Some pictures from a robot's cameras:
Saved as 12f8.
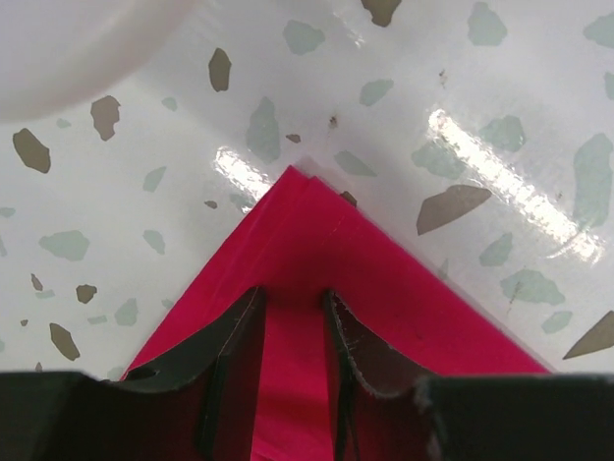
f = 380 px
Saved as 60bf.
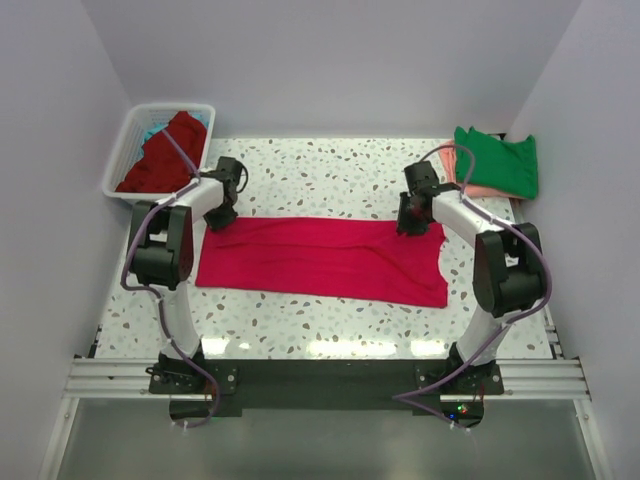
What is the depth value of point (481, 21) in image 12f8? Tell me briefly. I'd say 11.5 cm.
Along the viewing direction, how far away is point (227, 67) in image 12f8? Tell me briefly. 13.4 cm, roughly.
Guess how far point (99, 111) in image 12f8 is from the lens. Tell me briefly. Depth: 14.8 cm.
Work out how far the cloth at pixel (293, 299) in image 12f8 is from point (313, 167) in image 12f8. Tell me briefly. The distance is about 5.3 cm.
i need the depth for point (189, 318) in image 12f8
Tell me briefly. The camera is 16.5 cm from point (189, 318) in image 12f8.
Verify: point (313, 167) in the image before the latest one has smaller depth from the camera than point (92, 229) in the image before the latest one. Yes
